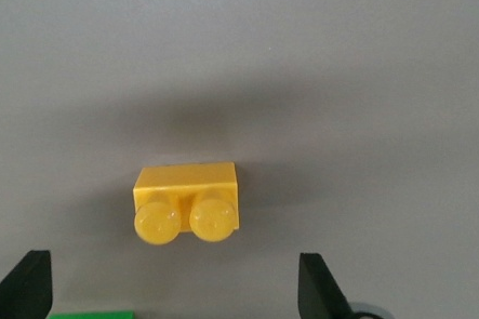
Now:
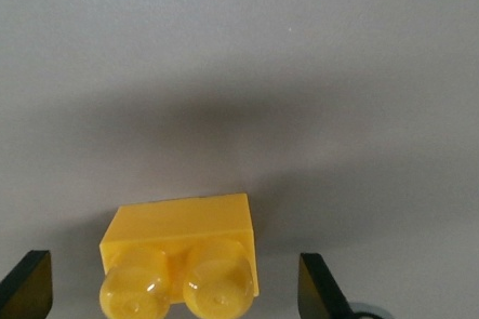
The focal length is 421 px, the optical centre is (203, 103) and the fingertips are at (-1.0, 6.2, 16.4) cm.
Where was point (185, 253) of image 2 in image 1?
[190, 196]
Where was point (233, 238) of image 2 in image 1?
[223, 189]
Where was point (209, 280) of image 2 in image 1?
[206, 213]
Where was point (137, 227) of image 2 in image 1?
[157, 180]
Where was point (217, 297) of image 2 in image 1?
[212, 224]
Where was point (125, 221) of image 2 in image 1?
[148, 176]
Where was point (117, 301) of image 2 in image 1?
[146, 223]
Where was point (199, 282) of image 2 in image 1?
[199, 215]
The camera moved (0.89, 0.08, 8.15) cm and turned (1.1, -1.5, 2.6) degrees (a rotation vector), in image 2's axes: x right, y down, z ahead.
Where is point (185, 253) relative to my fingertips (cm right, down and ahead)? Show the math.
Same point in image 1: (190, 196)
Lens distortion: small
Corrected for the turn = (190, 196) rotated by (-1.1, 1.5, -2.6) degrees = (205, 205)
Disparity in y = 205 - 253 = -48 px
Pixels from centre = 205 - 103 = 102 px
Depth = (focal length * move down - pixels from centre * move ahead) / disparity = (421 * 0.08 - 102 * 8.15) / (-48) = (33.68 - 831.3) / (-48) = -797.62 / (-48) = 16.6 cm
Right of the camera = (x - centre x) * depth / focal length = (185 - 203) * 16.6 / 421 = -0.7 cm
Down from the camera = (y - centre y) * depth / focal length = (253 - 103) * 16.6 / 421 = 5.9 cm
From the fingertips = (right, down, depth) - fingertips = (-0.7, 5.9, 16.6) - (-1.0, 6.2, 16.4) = (0.3, -0.3, 0.2) cm
Would closing now pinch that exact spot? yes
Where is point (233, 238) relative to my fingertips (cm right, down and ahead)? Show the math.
Same point in image 1: (223, 189)
Lens distortion: small
Corrected for the turn = (223, 189) rotated by (-1.1, 1.5, -2.6) degrees = (238, 196)
Disparity in y = 196 - 238 = -42 px
Pixels from centre = 196 - 103 = 93 px
Depth = (focal length * move down - pixels from centre * move ahead) / disparity = (421 * 0.08 - 93 * 8.15) / (-42) = (33.68 - 757.95) / (-42) = -724.27 / (-42) = 17.2 cm
Right of the camera = (x - centre x) * depth / focal length = (233 - 203) * 17.2 / 421 = 1.2 cm
Down from the camera = (y - centre y) * depth / focal length = (238 - 103) * 17.2 / 421 = 5.5 cm
From the fingertips = (right, down, depth) - fingertips = (1.2, 5.5, 17.2) - (-1.0, 6.2, 16.4) = (2.2, -0.7, 0.8) cm
Would closing now pinch that exact spot? maybe
